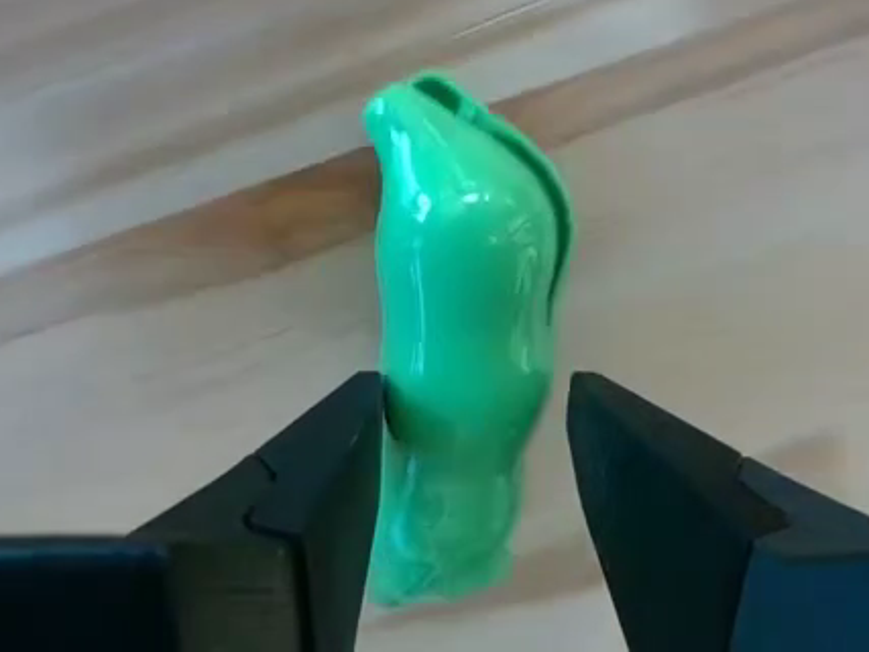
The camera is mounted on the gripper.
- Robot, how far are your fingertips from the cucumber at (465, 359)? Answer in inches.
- 0.6 inches.
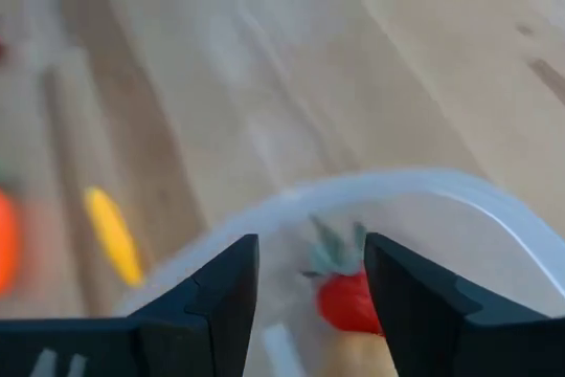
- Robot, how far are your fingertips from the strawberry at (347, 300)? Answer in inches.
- 2.1 inches.
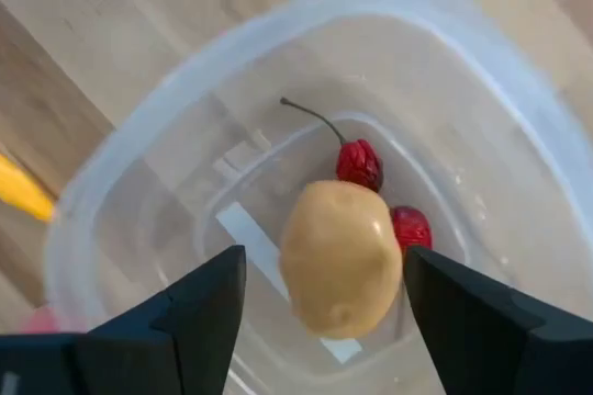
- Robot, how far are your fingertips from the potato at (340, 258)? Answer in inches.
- 0.2 inches.
